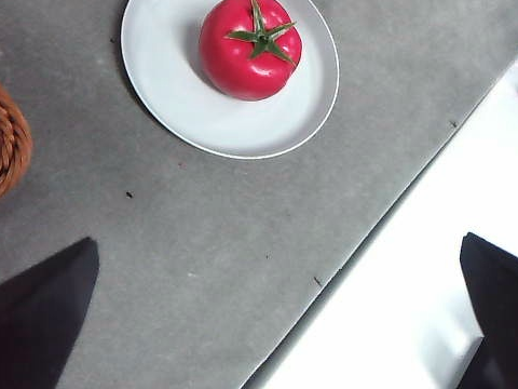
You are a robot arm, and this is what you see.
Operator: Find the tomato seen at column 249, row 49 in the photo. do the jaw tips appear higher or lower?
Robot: Lower.
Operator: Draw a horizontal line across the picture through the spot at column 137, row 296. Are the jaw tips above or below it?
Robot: Above.
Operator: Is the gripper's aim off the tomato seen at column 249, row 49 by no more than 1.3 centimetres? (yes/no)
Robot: No.
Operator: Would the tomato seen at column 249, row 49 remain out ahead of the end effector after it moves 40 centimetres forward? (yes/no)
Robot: No.
